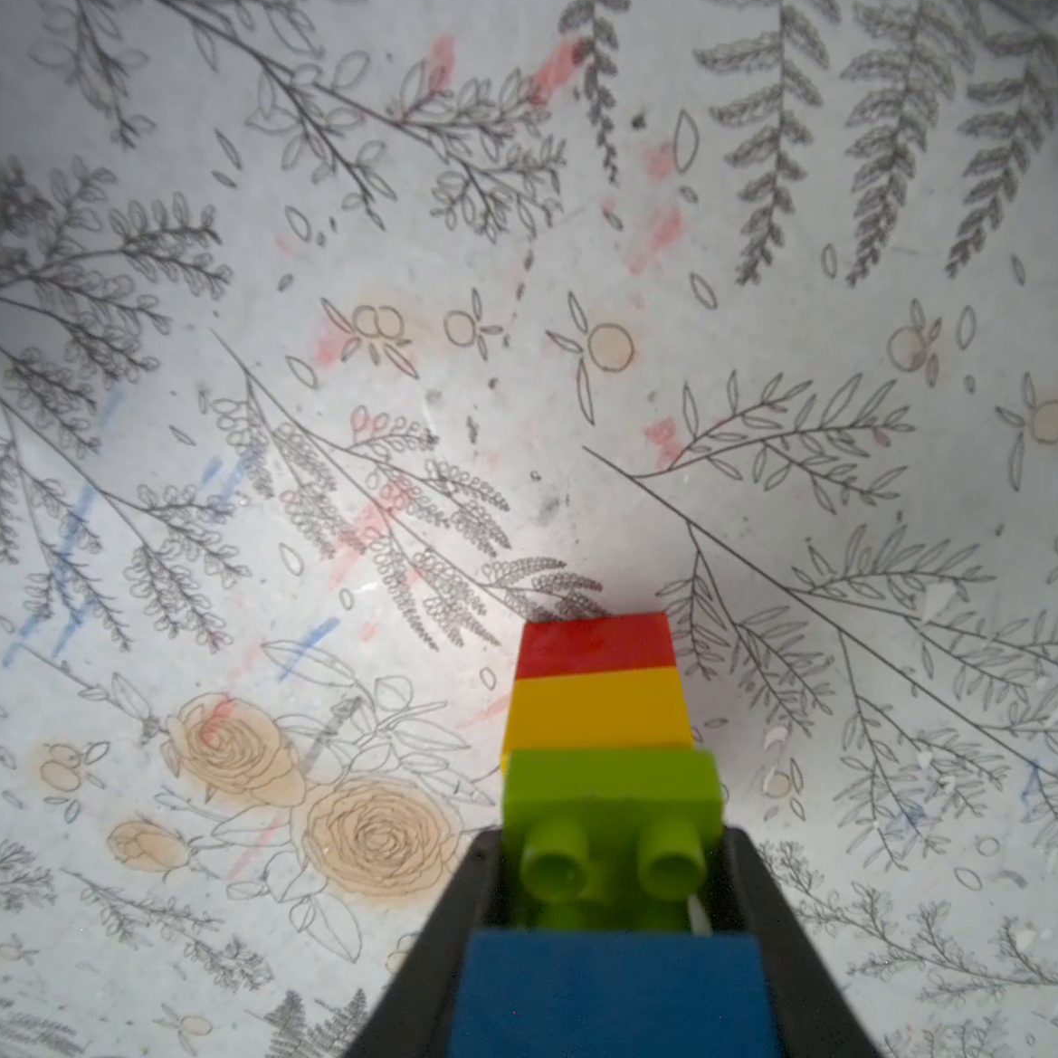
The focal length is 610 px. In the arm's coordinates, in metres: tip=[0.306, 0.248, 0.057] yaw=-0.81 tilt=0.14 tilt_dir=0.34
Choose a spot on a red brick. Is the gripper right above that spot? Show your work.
Red brick: pixel (592, 644)
Where the gripper would land: (613, 861)
Gap right in the image ≈ -0.002 m
Gap up in the image ≈ 0.015 m
Image right, in the arm's axes = (cos(yaw), sin(yaw)) = (cos(-0.81), sin(-0.81)) = (0.689, -0.724)
Image up, in the arm's axes = (-sin(yaw), cos(yaw)) = (0.724, 0.689)
Move = gap right * image right + gap up * image up = -0.002 * (0.689, -0.724) + 0.015 * (0.724, 0.689) = (0.009, 0.012) m
Goal = tip + move = (0.306, 0.248) + (0.009, 0.012) = (0.315, 0.260) m
Length of the move = sqrt(0.009^2 + 0.012^2) = 0.015 m
Lined up (within 0.02 m)? 0.015 < 0.02, so yes
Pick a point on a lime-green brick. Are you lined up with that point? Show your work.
Lime-green brick: pixel (610, 785)
Where the gripper would land: (613, 861)
Gap right in the image ≈ 0.000 m
Gap up in the image ≈ 0.016 m
Image right, in the arm's axes = (cos(yaw), sin(yaw)) = (cos(-0.81), sin(-0.81)) = (0.689, -0.724)
Image up, in the arm's axes = (-sin(yaw), cos(yaw)) = (0.724, 0.689)
Move = gap right * image right + gap up * image up = 0.000 * (0.689, -0.724) + 0.016 * (0.724, 0.689) = (0.012, 0.011) m
Goal = tip + move = (0.306, 0.248) + (0.012, 0.011) = (0.318, 0.259) m
Length of the move = sqrt(0.012^2 + 0.011^2) = 0.016 m
Lined up (within 0.02 m)? 0.016 < 0.02, so yes
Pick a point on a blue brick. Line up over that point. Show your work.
Blue brick: pixel (610, 988)
Where the gripper would land: (613, 861)
Gap right in the image ≈ -0.002 m
Gap up in the image ≈ 0.013 m, after correcting for the viewing angle (in raw pixels, the point is below the landing spot)
Image right, in the arm's axes = (cos(yaw), sin(yaw)) = (cos(-0.81), sin(-0.81)) = (0.689, -0.724)
Image up, in the arm's axes = (-sin(yaw), cos(yaw)) = (0.724, 0.689)
Move = gap right * image right + gap up * image up = -0.002 * (0.689, -0.724) + 0.013 * (0.724, 0.689) = (0.008, 0.010) m
Goal = tip + move = (0.306, 0.248) + (0.008, 0.010) = (0.314, 0.258) m
Length of the move = sqrt(0.008^2 + 0.010^2) = 0.013 m
Lined up already (within 0.02 m)? 0.013 < 0.02, so yes
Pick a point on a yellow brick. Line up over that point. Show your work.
Yellow brick: pixel (596, 715)
Where the gripper would land: (613, 861)
Gap right in the image ≈ -0.002 m
Gap up in the image ≈ 0.013 m
Image right, in the arm's axes = (cos(yaw), sin(yaw)) = (cos(-0.81), sin(-0.81)) = (0.689, -0.724)
Image up, in the arm's axes = (-sin(yaw), cos(yaw)) = (0.724, 0.689)
Move = gap right * image right + gap up * image up = -0.002 * (0.689, -0.724) + 0.013 * (0.724, 0.689) = (0.008, 0.010) m
Goal = tip + move = (0.306, 0.248) + (0.008, 0.010) = (0.314, 0.258) m
Length of the move = sqrt(0.008^2 + 0.010^2) = 0.013 m
Lined up already (within 0.02 m)? 0.013 < 0.02, so yes
